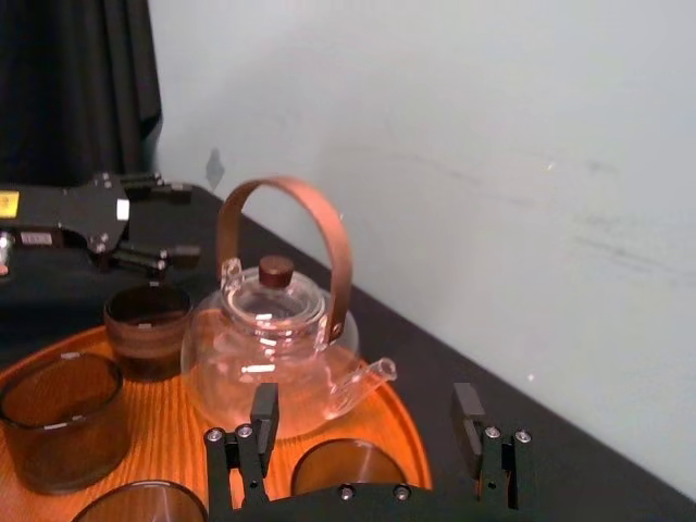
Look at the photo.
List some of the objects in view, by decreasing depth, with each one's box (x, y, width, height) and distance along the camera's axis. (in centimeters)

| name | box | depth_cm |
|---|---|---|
| black curtain | [0, 0, 161, 186] | 84.3 |
| brown glass cup | [104, 283, 87, 99] | 33.3 |
| round wooden tray | [0, 327, 432, 195] | 31.8 |
| brown glass cup | [0, 352, 130, 142] | 30.6 |
| glass teapot | [182, 177, 215, 261] | 30.5 |

